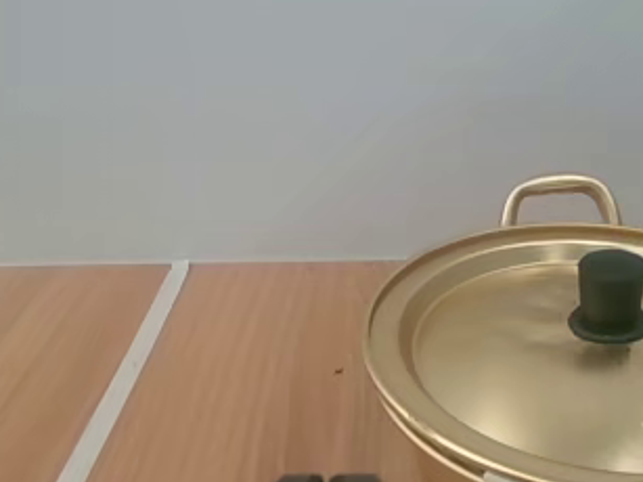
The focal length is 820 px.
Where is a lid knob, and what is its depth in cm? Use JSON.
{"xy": [608, 315], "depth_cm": 27.6}
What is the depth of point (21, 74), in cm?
44.3
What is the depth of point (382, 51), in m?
0.44
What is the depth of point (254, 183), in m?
0.48
